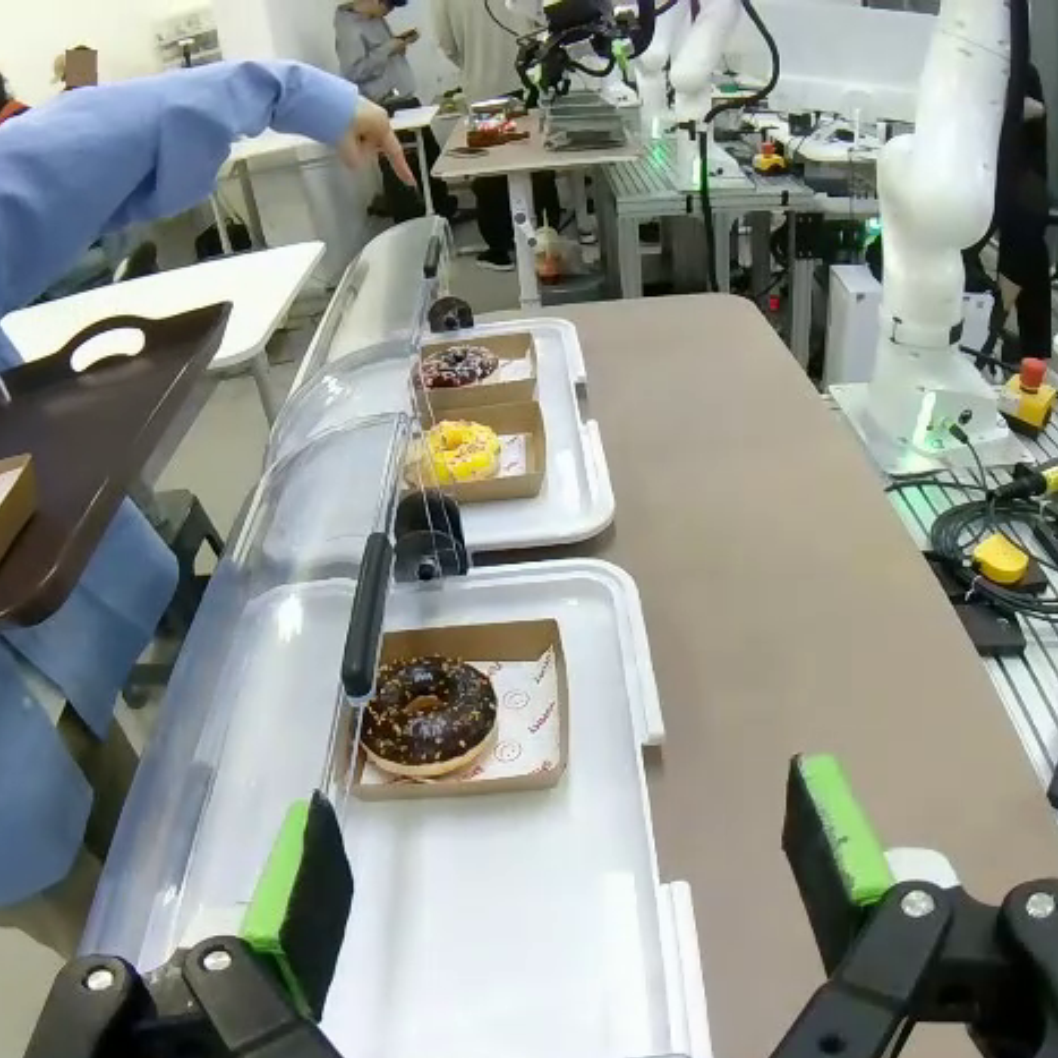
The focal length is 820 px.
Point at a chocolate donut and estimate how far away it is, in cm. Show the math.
Pixel: (431, 707)
Edges: (365, 717), (495, 717)
Apparent span = 495 - 365 = 130 px
Real span ~ 8.2 cm
Depth = focal length * real span / apparent span = 820 * 8.2 / 130 = 51.7 cm
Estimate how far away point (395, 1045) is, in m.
0.37
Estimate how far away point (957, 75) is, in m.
0.66
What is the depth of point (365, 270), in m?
0.79
